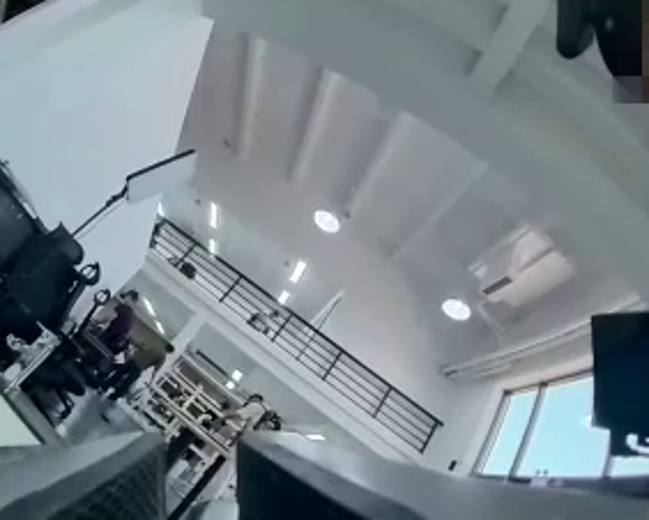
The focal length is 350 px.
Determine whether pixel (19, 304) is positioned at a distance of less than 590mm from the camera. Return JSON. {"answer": false}
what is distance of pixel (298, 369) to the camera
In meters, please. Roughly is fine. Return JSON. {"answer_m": 6.10}
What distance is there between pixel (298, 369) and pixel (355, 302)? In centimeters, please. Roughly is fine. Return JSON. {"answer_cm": 183}
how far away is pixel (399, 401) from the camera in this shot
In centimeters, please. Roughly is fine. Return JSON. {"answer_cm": 683}
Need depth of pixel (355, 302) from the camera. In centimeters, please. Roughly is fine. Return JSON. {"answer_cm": 714}
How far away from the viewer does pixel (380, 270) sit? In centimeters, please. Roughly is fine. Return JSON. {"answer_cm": 728}
